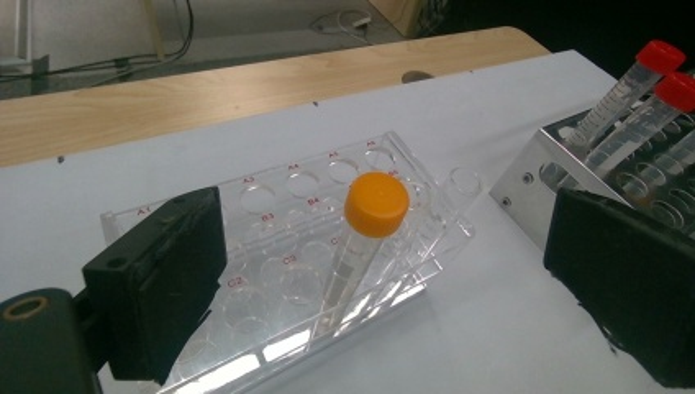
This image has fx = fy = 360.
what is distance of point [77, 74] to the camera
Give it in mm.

1305 millimetres.

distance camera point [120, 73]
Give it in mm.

1348 millimetres.

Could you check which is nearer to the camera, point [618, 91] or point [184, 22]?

Point [618, 91].

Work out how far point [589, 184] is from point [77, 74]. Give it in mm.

1640 millimetres.

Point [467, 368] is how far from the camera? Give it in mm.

210 millimetres.

